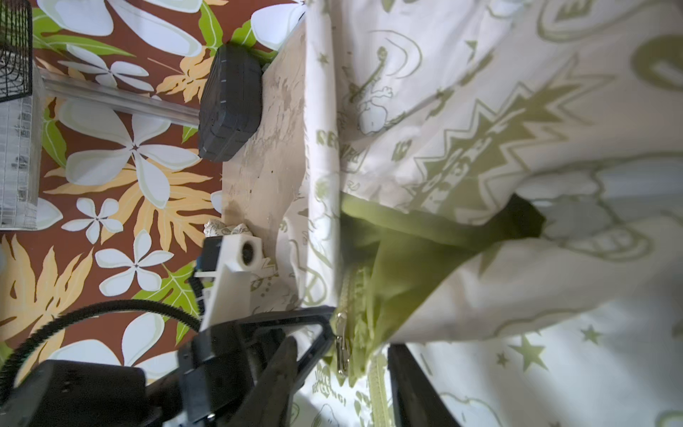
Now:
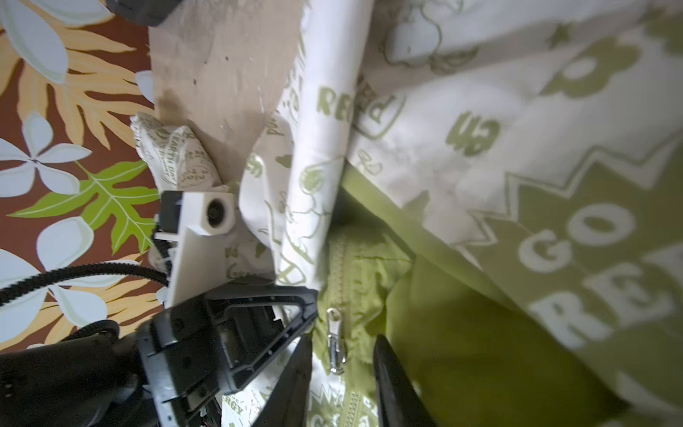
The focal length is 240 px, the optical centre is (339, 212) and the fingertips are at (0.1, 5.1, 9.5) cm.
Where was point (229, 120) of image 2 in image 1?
[273, 213]
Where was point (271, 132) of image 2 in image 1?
[296, 198]
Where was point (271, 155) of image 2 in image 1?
[294, 211]
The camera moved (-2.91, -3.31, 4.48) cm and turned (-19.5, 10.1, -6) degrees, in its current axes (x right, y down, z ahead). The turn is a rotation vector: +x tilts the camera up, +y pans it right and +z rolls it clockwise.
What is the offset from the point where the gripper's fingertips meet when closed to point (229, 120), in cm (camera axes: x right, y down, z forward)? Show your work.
Match in image 1: (273, 213)
Lens distortion: small
Without the rotation = (273, 213) rotated by (19.5, -10.1, 6) degrees = (223, 114)
Shift in x = 223 - 229 = -6 px, too small to triangulate
Depth by eye ≈ 27.8 cm
Right of the camera ≈ -12.8 cm
Down from the camera ≈ -10.0 cm
Offset = (right, down, depth) - fingertips = (-12.8, -10.0, 27.8) - (0.1, 5.1, 9.5) = (-12.9, -15.1, 18.3) cm
Between the fingers? no
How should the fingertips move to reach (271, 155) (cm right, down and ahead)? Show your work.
Match in image 1: (294, 211)
Lens distortion: small, but non-square pixels can throw off triangulation
Depth by eye ≈ 16.0 cm
Right of the camera ≈ -4.6 cm
Down from the camera ≈ -3.6 cm
Offset = (right, down, depth) - fingertips = (-4.6, -3.6, 16.0) - (0.1, 5.1, 9.5) = (-4.7, -8.7, 6.5) cm
Between the fingers? no
